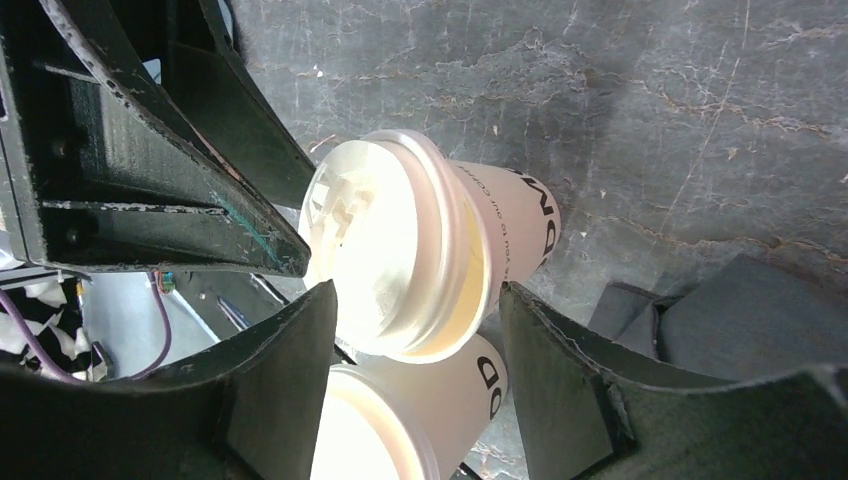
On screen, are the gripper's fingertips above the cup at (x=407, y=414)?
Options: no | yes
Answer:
yes
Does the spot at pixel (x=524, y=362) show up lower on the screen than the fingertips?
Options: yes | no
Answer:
yes
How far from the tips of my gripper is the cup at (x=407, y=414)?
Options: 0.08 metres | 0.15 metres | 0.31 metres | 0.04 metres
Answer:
0.08 metres
